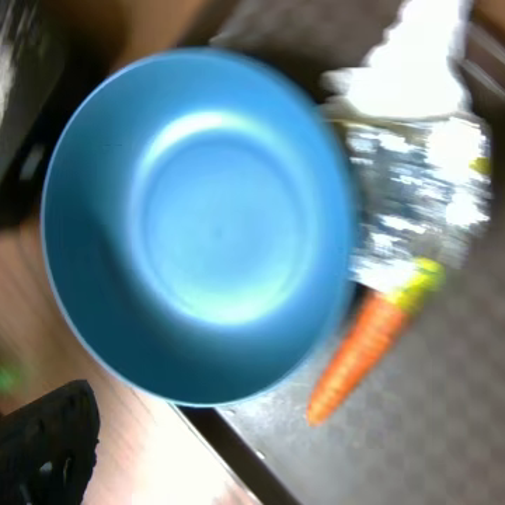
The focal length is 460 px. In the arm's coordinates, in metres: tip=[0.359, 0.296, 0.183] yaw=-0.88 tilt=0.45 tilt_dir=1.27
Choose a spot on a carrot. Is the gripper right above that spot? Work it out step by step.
Carrot: at (385, 313)
Going straight down, the gripper lands at: (384, 298)
Gap right in the picture ≈ 0.001 m
Gap up in the picture ≈ -0.008 m
Picture right, in the arm's axes = (cos(yaw), sin(yaw)) = (cos(-0.88), sin(-0.88)) = (0.637, -0.771)
Picture up, in the arm's axes = (-sin(yaw), cos(yaw)) = (0.771, 0.637)
Move = gap right * picture right + gap up * picture up = 0.001 * (0.637, -0.771) + (-0.008) * (0.771, 0.637) = (-0.006, -0.006) m
Goal = tip + move = (0.359, 0.296) + (-0.006, -0.006) = (0.353, 0.290) m
Distance to move = sqrt((-0.006)^2 + (-0.006)^2) = 0.008 m
Lined up (within 0.02 m)? 0.008 < 0.02, so yes
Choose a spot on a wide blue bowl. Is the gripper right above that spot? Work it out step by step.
Wide blue bowl: at (201, 222)
Going straight down, the gripper lands at: (384, 298)
Gap right in the picture ≈ -0.123 m
Gap up in the picture ≈ 0.042 m
Picture right, in the arm's axes = (cos(yaw), sin(yaw)) = (cos(-0.88), sin(-0.88)) = (0.637, -0.771)
Picture up, in the arm's axes = (-sin(yaw), cos(yaw)) = (0.771, 0.637)
Move = gap right * picture right + gap up * picture up = -0.123 * (0.637, -0.771) + 0.042 * (0.771, 0.637) = (-0.046, 0.122) m
Goal = tip + move = (0.359, 0.296) + (-0.046, 0.122) = (0.313, 0.418) m
Distance to move = sqrt((-0.046)^2 + 0.122^2) = 0.130 m
Lined up (within 0.02 m)? 0.130 >= 0.02, so no
